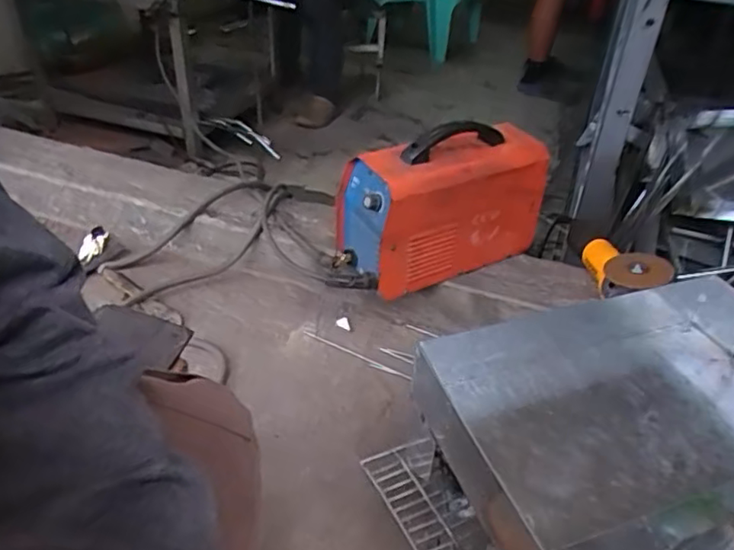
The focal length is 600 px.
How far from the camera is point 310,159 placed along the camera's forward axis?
2.225 m

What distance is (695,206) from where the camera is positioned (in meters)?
1.582

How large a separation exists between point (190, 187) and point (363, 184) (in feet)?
1.434

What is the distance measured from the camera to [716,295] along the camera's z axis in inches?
25.76

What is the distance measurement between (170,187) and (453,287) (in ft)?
1.969

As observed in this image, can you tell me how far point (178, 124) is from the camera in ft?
6.559

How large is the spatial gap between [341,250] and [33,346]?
78.8cm

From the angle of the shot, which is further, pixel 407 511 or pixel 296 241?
pixel 296 241

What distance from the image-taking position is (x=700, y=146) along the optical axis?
152.5 centimetres

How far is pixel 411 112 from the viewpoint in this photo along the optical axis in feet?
8.681

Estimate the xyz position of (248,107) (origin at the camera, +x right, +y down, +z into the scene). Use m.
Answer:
(-0.450, -0.643, 2.319)

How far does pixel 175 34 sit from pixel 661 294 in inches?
65.38

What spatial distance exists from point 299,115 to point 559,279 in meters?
1.700

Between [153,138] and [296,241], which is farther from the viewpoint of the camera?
[153,138]

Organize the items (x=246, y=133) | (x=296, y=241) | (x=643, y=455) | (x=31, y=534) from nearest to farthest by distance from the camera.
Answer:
1. (x=31, y=534)
2. (x=643, y=455)
3. (x=296, y=241)
4. (x=246, y=133)

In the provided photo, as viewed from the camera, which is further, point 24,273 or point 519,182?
point 519,182

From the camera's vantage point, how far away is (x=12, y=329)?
24.5 cm

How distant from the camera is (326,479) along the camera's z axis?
2.670 feet

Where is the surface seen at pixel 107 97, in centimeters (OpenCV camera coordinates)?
(-90.3, -61.9, 214.8)

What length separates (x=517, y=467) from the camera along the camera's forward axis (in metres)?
0.525

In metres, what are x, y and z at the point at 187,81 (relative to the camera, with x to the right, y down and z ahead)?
(-0.572, -0.617, 1.947)

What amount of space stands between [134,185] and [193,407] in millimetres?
992

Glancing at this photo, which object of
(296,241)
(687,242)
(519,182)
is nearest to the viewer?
(519,182)
